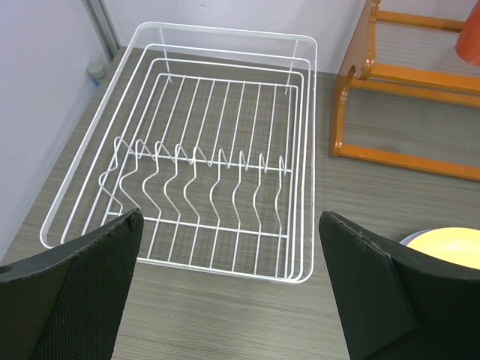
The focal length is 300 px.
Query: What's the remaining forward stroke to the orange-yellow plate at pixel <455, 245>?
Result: roughly 11.2 centimetres
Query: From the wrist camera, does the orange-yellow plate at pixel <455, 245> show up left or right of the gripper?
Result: right
